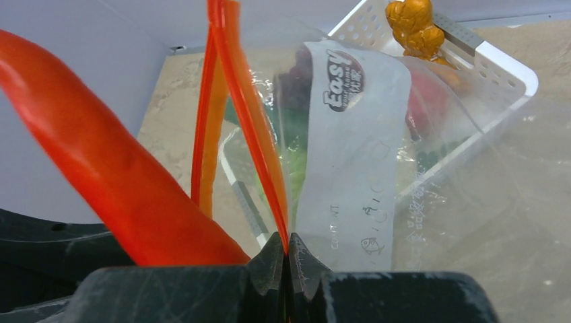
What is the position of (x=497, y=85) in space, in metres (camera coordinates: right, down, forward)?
(0.194, -0.075, 0.271)

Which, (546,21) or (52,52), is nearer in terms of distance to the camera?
(546,21)

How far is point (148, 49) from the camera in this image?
700mm

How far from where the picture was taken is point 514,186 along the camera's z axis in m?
0.286

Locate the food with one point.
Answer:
[294,81]

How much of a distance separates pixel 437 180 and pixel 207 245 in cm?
25.8

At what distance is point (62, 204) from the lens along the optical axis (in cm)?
61.0

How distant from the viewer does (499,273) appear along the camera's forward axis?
275 millimetres

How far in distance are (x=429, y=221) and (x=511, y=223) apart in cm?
7.4

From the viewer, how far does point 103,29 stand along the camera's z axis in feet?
2.028

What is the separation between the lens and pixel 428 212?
0.298m

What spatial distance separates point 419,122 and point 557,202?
0.468 feet

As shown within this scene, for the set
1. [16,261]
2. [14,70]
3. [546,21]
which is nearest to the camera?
[14,70]

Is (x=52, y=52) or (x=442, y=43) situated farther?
(x=52, y=52)

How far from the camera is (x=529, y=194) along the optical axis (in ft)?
0.916

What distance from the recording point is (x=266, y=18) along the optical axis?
47.8 cm

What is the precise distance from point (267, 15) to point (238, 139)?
0.221 meters

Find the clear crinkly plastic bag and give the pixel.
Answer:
(350,169)

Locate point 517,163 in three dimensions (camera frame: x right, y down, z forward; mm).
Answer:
(228, -1, 290)
